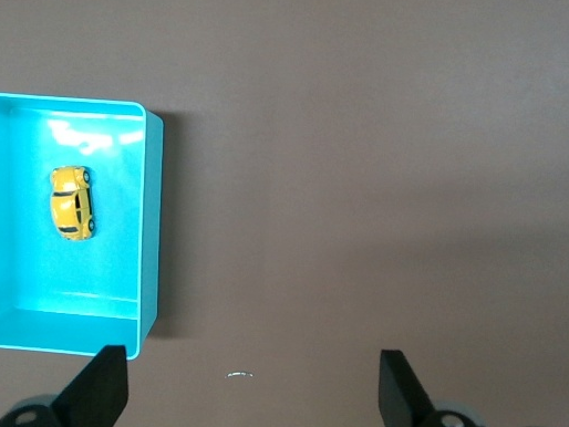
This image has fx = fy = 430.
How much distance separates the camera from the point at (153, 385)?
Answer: 655 millimetres
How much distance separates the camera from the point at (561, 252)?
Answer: 614 millimetres
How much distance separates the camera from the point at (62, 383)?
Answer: 657 millimetres
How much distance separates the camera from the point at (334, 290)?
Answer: 628 millimetres
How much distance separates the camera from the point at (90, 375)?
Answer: 128 millimetres
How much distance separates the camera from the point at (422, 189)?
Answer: 604 millimetres
